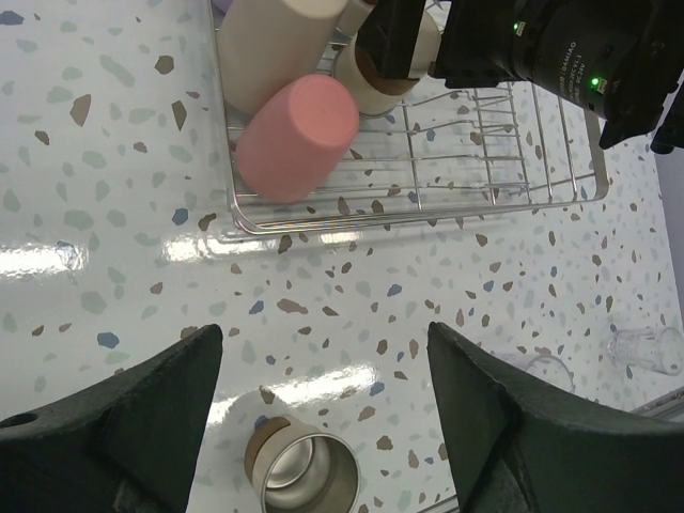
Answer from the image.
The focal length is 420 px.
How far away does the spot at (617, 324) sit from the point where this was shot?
61.4 centimeters
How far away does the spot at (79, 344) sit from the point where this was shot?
31.6 centimeters
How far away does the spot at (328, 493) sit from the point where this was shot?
34.4 centimeters
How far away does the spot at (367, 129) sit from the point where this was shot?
45.0 centimeters
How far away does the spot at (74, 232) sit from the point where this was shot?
32.2 centimeters
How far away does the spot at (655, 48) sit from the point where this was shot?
18.7 centimeters
